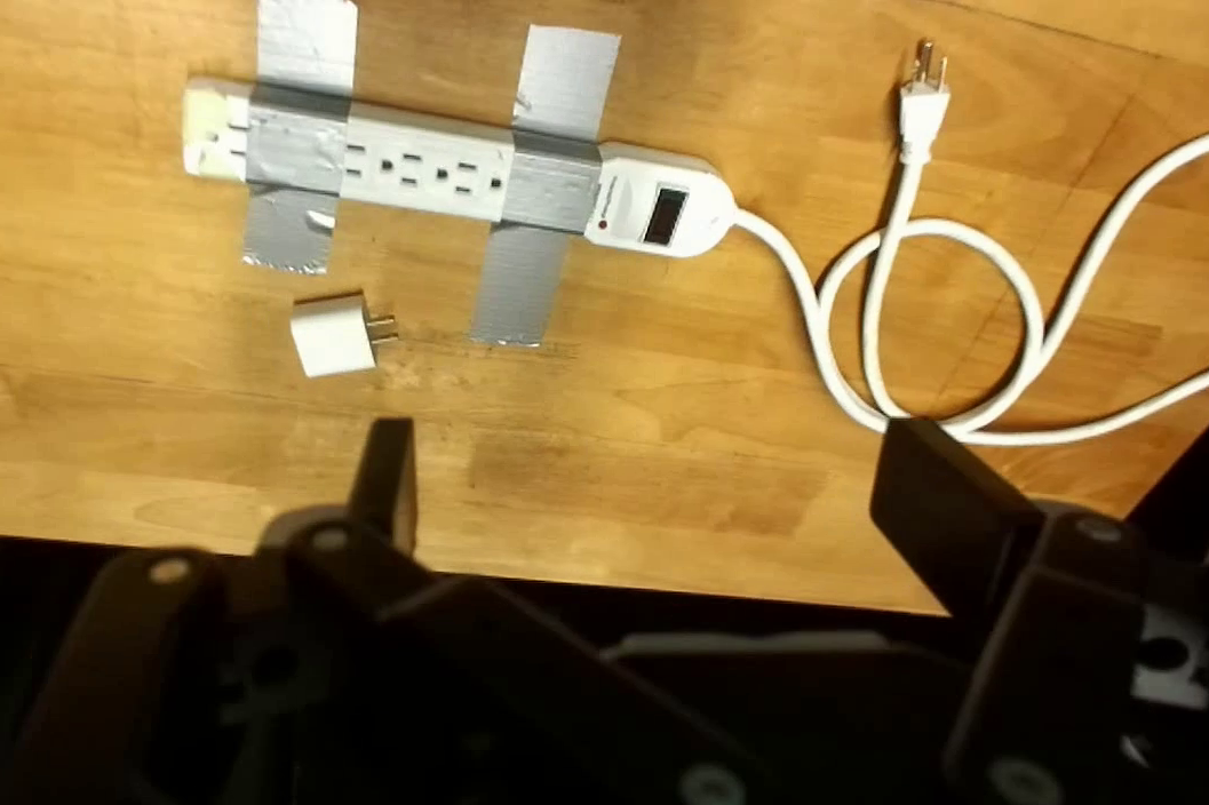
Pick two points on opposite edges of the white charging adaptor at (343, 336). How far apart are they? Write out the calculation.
Real size ≈ 4.6 cm
Opposite edges: (338, 298), (349, 371)
Apparent size = √((349 − 338)² + (371 − 298)²) = 74 px
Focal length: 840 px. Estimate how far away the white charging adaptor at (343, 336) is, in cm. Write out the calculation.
Distance from the camera = focal length × real size / apparent size = 840 × 4.6 / 74 = 52.2 cm
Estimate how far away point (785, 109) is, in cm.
46.1
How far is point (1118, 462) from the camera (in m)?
0.642
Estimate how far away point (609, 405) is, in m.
0.569
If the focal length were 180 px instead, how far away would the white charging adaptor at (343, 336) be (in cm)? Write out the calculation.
Distance from the camera = focal length × real size / apparent size = 180 × 4.6 / 74 = 11.2 cm
